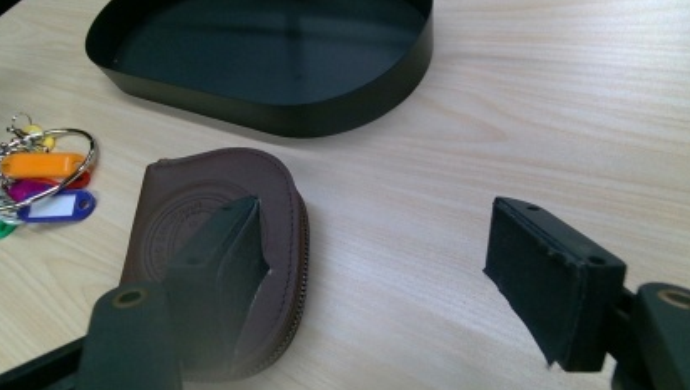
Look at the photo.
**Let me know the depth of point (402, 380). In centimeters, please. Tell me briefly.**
The estimated depth of point (402, 380) from the camera is 14.9 cm.

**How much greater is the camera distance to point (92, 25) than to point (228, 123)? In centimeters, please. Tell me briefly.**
The difference in camera distance, point (92, 25) minus point (228, 123), is 6.0 cm.

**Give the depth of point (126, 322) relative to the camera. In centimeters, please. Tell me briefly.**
The estimated depth of point (126, 322) from the camera is 5.8 cm.

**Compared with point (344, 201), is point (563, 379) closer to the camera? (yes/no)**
yes

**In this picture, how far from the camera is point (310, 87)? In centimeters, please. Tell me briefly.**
The camera is separated from point (310, 87) by 24.9 cm.

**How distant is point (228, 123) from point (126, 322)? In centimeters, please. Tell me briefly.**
The distance separating point (126, 322) and point (228, 123) is roughly 21.1 cm.

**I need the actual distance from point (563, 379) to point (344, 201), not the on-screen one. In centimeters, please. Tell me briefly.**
The actual distance between point (563, 379) and point (344, 201) is close to 12.3 cm.

